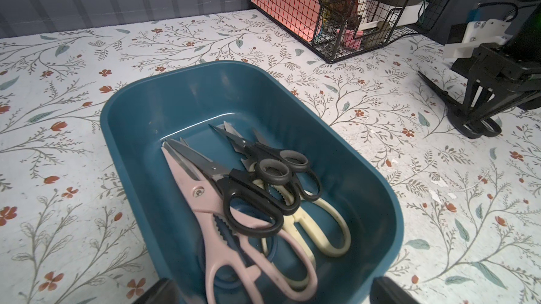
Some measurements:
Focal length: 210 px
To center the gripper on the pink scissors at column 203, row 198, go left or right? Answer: left
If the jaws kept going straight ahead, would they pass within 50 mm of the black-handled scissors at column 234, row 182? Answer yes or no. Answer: yes
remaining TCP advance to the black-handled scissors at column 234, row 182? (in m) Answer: 0.101
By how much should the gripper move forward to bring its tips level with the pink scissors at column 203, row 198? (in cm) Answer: 9.4
